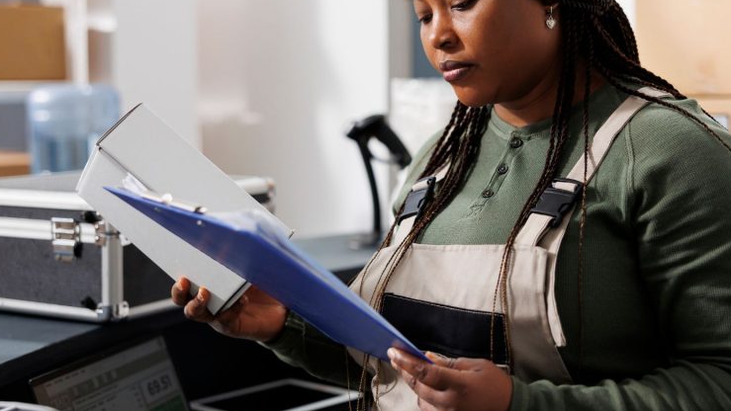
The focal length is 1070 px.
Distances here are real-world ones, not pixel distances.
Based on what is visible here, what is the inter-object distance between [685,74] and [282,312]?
1271 millimetres

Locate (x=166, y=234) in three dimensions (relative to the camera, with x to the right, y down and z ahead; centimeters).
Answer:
(-23, 3, 126)

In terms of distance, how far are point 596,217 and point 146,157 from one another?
1.75 ft

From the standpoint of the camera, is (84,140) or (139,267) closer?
(139,267)

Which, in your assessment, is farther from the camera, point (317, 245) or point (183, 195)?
point (317, 245)

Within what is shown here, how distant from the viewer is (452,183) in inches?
49.1

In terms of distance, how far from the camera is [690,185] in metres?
1.01

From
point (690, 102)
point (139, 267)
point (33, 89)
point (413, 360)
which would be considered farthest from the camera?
point (33, 89)

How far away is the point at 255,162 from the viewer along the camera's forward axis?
3792 mm

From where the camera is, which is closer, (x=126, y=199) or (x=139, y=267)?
(x=126, y=199)

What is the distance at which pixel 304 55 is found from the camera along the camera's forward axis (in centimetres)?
354

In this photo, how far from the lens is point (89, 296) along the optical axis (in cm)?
166

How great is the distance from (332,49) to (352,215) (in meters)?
0.54

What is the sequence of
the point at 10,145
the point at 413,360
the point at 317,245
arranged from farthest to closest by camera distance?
the point at 10,145, the point at 317,245, the point at 413,360

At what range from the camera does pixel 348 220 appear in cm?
345

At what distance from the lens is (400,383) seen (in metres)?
1.20

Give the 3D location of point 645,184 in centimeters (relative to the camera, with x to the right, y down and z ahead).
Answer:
(27, -2, 103)

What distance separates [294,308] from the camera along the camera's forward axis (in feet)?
3.52

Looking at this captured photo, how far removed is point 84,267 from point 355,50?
181cm

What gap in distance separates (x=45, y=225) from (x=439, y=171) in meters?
0.72

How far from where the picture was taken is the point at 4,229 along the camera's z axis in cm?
173

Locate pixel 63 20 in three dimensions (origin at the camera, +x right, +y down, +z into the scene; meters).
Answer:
(-0.98, -0.60, 3.49)

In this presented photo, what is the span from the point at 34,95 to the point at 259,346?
5.14ft
